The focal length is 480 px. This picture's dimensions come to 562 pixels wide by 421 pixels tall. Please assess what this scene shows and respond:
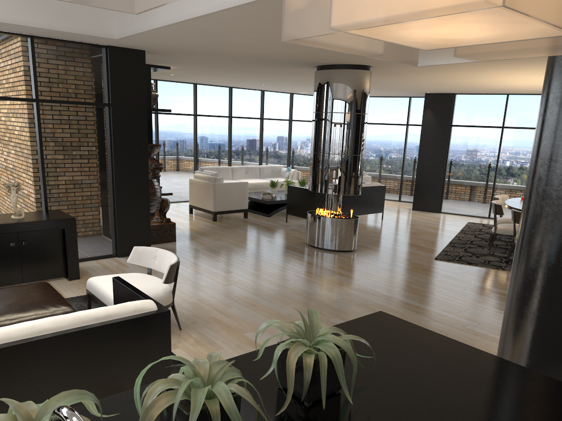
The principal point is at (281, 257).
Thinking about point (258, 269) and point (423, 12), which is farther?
point (258, 269)

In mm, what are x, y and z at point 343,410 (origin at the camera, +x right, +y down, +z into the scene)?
(179, 440, 1389)

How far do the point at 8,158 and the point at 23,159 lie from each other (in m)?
0.16

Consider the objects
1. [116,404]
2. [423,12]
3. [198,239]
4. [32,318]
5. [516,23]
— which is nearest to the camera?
[423,12]

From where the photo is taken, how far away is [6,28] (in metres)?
5.16

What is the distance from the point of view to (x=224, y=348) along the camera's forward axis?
4.13 m

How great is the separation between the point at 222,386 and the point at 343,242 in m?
6.46

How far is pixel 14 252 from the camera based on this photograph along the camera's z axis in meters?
5.31

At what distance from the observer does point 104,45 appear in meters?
6.03

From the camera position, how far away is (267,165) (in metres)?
12.7

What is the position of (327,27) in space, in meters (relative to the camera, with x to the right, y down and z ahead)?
(0.10, -0.49, 1.04)

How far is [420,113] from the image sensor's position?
1255 cm

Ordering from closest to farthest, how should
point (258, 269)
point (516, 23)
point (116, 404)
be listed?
point (516, 23) → point (116, 404) → point (258, 269)

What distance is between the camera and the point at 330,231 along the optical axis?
24.5ft

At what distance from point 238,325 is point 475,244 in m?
5.37

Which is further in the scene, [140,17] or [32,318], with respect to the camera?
[140,17]

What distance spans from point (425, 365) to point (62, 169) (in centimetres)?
568

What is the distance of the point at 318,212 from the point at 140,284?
160 inches

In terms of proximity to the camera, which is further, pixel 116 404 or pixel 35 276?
pixel 35 276

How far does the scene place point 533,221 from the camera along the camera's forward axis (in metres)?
2.53

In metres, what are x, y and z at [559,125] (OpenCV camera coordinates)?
(1.36, -0.64, 2.36)

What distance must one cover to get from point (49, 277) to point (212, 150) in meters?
6.99

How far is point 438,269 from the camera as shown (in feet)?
22.3
